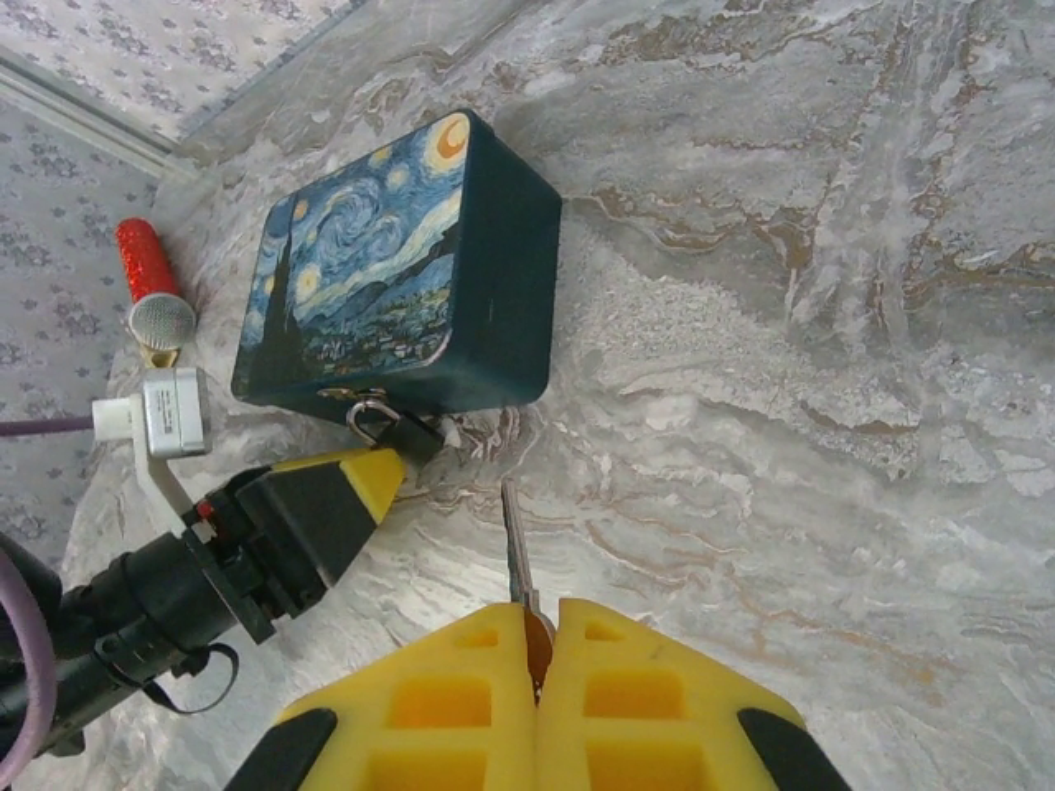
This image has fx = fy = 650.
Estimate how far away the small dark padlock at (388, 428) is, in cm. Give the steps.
True size ≈ 5.2 cm
Opposite edges: (350, 410), (438, 452)
Size in the image = sqrt((438 - 350)^2 + (452 - 410)^2) = 98 px
Depth = focal length * true size / size in the image = 650 * 5.2 / 98 = 34.5 cm
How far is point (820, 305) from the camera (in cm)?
25.2
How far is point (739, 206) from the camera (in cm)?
28.5
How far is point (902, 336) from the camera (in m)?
0.231
